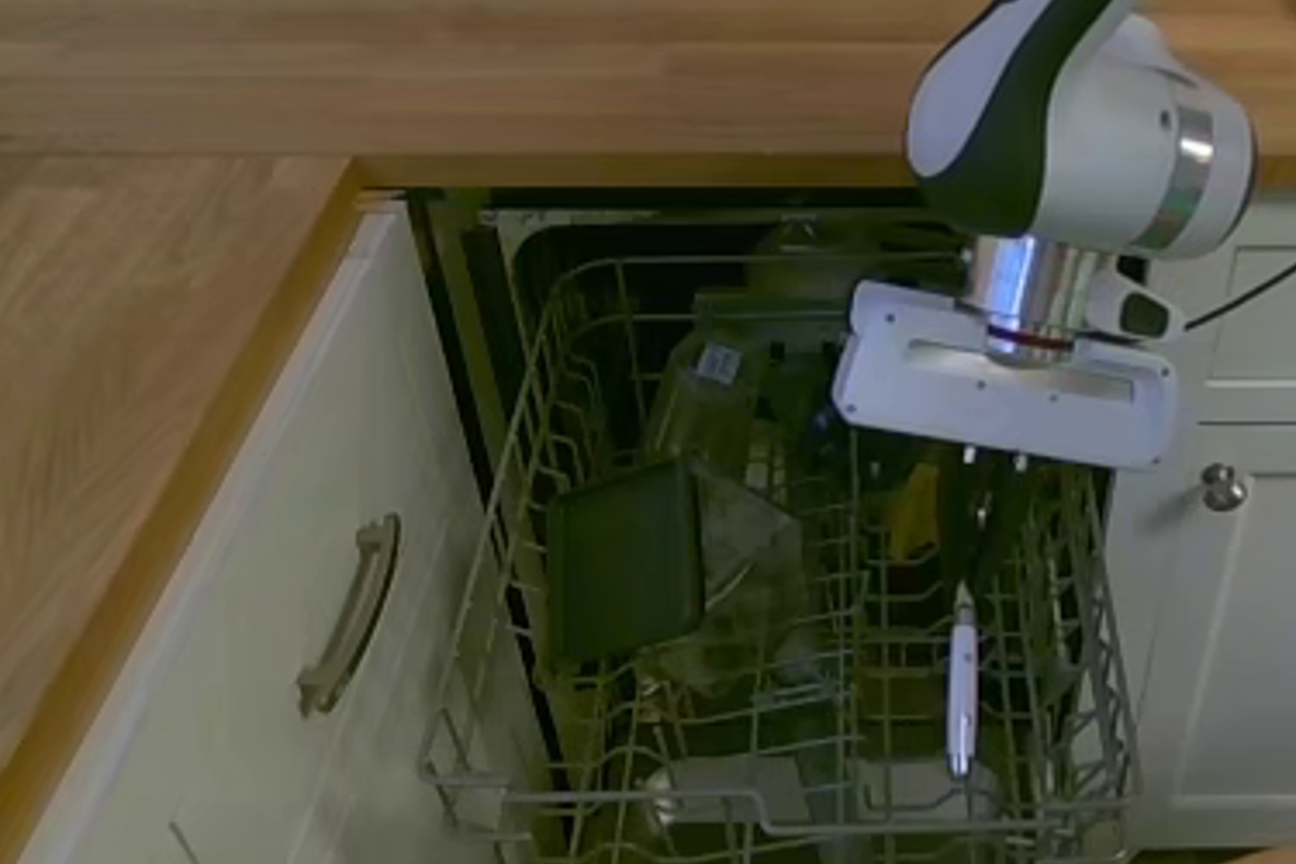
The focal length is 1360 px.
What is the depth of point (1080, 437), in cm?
79.4
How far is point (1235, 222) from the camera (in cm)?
68.0
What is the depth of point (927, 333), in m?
0.771
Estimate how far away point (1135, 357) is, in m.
0.782
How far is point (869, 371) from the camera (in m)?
0.768
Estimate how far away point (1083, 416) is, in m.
0.793
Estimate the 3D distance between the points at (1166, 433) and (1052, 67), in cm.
28.2
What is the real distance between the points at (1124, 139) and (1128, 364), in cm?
18.8
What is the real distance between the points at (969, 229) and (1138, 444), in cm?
21.8
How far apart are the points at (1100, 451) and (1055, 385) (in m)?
0.048
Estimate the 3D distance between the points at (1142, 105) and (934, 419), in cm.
22.5
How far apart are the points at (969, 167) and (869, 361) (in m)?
0.174
